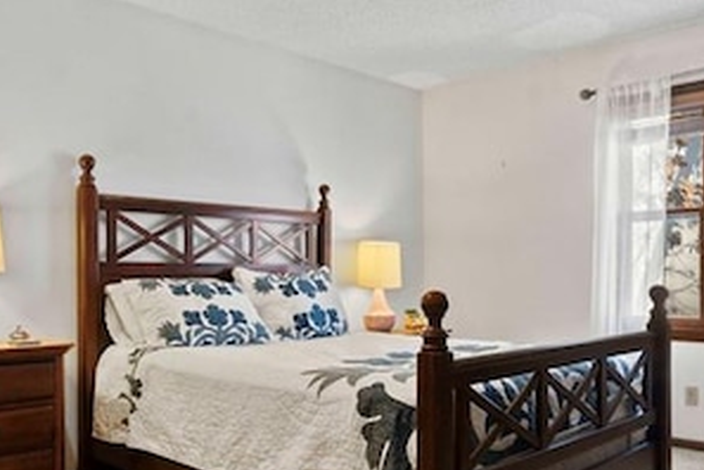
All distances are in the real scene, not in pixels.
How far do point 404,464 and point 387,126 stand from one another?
12.1 ft

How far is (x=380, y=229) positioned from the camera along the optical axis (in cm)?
520

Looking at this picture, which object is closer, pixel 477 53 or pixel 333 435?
pixel 333 435

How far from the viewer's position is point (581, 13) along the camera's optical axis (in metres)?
3.97

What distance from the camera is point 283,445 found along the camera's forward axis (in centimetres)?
237

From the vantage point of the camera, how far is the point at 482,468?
2.07 m

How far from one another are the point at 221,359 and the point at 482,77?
3.21m

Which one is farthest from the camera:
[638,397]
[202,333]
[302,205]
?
[302,205]

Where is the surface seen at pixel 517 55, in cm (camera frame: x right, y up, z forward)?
(111, 118, 473)

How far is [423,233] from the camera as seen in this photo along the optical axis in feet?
18.1

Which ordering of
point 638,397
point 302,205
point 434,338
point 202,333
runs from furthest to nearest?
1. point 302,205
2. point 202,333
3. point 638,397
4. point 434,338

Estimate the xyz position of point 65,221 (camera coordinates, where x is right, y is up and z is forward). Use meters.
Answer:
(-1.42, 0.06, 3.57)

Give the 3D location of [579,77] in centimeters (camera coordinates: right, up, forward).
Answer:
(148, 102, 462)

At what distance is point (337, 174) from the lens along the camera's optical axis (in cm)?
491

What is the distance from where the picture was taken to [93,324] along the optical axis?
3541 mm

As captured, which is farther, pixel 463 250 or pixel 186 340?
pixel 463 250

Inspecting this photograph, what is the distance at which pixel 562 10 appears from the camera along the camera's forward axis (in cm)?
393

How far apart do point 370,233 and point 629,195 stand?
1778 mm

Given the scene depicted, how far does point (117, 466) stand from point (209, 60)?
230 cm

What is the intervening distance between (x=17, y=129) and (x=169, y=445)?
5.50ft

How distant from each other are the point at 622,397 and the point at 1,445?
249 centimetres

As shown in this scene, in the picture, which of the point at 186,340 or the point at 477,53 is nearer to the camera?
the point at 186,340

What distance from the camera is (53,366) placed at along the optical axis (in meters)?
3.00
